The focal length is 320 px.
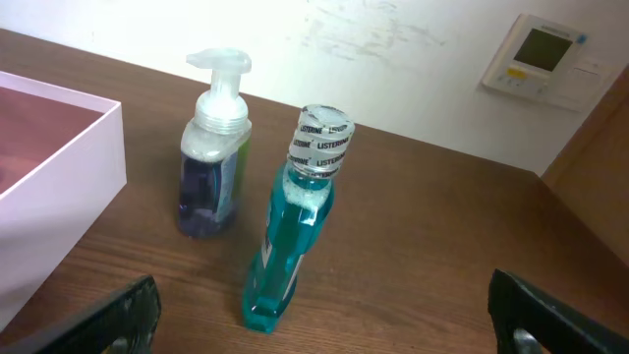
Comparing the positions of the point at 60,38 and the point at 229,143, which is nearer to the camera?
the point at 229,143

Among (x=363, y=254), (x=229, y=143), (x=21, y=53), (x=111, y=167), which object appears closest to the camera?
(x=229, y=143)

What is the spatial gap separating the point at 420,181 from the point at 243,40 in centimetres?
38.1

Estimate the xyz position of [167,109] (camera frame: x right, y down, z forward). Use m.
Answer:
(-0.216, -0.100, 0.476)

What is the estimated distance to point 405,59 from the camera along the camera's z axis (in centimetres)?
56.3

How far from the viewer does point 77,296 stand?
230mm

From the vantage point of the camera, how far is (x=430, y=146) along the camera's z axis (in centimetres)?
64.8

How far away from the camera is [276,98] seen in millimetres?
608

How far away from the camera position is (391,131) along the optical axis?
644mm

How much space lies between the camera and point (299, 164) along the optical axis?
18.0 centimetres

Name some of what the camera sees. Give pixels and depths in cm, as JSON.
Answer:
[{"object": "mouthwash bottle", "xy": [299, 226], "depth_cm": 17.9}, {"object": "pump bottle", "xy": [213, 147], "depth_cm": 25.2}]

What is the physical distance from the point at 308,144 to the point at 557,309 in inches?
4.93

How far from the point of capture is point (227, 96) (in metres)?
0.246

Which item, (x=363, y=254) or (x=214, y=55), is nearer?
(x=214, y=55)

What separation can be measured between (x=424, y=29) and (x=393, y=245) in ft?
1.239

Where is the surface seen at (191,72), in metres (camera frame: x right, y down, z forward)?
(-0.220, -0.190, 0.580)

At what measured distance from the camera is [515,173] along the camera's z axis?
2.165 feet

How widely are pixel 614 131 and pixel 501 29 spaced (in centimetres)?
28.0
